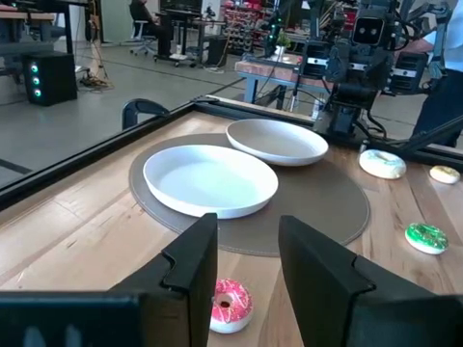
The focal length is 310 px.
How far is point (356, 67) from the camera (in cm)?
54.9
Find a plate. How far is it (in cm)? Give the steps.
Pixel: (205, 178)
Endpoints: (144, 176), (277, 187)
Apparent size = sqrt((277 - 144)^2 + (187 - 176)^2) = 133 px
True size ≈ 19.4 cm
Depth = focal length * true size / apparent size = 310 * 19.4 / 133 = 45.2 cm
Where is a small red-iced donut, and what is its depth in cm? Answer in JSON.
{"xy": [233, 306], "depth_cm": 28.3}
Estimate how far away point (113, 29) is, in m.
4.93
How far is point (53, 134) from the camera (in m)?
2.68
